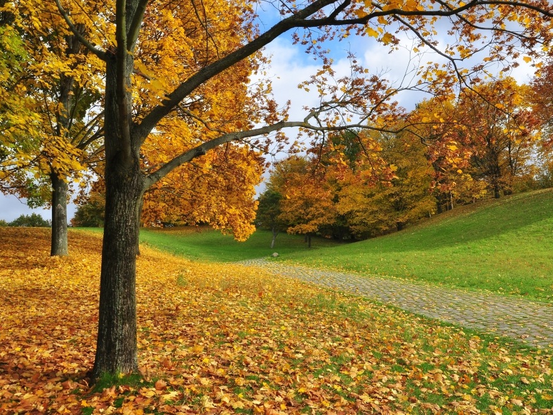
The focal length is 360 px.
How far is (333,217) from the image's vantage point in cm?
3890

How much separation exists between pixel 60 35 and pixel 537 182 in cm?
4856

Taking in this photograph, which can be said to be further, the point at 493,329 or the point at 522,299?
the point at 522,299

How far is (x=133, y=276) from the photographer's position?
4.43m

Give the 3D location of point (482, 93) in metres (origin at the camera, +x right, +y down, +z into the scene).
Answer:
(3.03, -1.68, 5.32)

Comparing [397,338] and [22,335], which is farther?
[397,338]

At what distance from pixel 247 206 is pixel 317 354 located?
11.1 meters

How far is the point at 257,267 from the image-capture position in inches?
853

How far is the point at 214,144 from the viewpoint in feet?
15.8

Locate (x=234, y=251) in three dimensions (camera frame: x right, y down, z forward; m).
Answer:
(-4.36, 4.52, 36.98)

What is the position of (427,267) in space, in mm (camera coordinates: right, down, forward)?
(7652, 3051, 18267)

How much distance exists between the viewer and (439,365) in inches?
237

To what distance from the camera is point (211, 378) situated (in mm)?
4699

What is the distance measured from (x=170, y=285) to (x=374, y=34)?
919cm

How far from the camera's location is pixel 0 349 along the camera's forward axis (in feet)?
17.5

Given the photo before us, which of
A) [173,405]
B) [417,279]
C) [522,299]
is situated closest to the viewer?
[173,405]

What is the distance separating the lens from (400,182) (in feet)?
121

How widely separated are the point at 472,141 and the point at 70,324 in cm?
782

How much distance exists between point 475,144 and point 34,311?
9.19m

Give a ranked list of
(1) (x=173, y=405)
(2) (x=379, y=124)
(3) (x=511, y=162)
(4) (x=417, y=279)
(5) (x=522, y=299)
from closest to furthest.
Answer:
(1) (x=173, y=405)
(2) (x=379, y=124)
(5) (x=522, y=299)
(4) (x=417, y=279)
(3) (x=511, y=162)

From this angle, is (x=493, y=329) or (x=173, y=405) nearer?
(x=173, y=405)

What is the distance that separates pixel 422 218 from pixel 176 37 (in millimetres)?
37179

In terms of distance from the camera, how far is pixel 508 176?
105 feet
